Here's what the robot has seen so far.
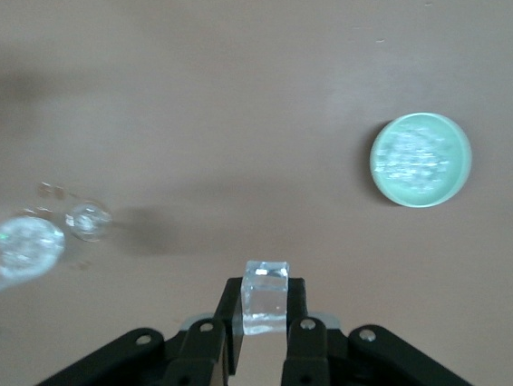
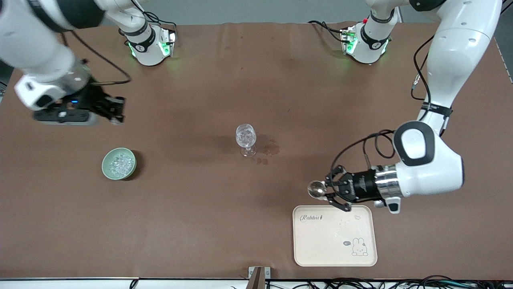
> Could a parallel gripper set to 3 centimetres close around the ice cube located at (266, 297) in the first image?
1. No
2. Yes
2. Yes
